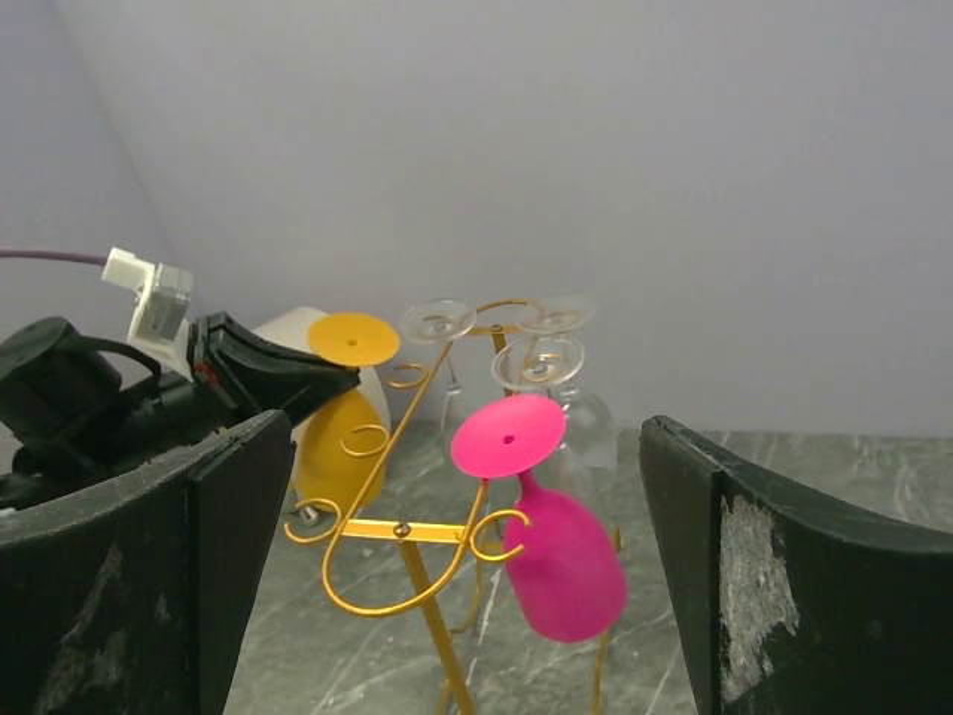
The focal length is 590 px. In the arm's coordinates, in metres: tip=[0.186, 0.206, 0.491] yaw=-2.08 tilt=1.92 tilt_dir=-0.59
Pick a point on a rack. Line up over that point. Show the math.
Rack: pixel (471, 536)
Where the gripper would land: below the image
Gap right in the image: about -0.035 m
Gap up in the image: about 0.102 m
Image right, in the arm's axes = (cos(yaw), sin(yaw)) = (cos(-2.08), sin(-2.08)) = (-0.487, -0.873)
Image up, in the arm's axes = (-sin(yaw), cos(yaw)) = (0.873, -0.487)
Move = gap right * image right + gap up * image up = -0.035 * (-0.487, -0.873) + 0.102 * (0.873, -0.487) = (0.106, -0.019) m
Target = tip + move = (0.186, 0.206) + (0.106, -0.019) = (0.292, 0.187) m
Distance to move = sqrt(0.106^2 + (-0.019)^2) = 0.108 m
Lined up to begin with (within 0.02 m)? 0.108 >= 0.02, so no
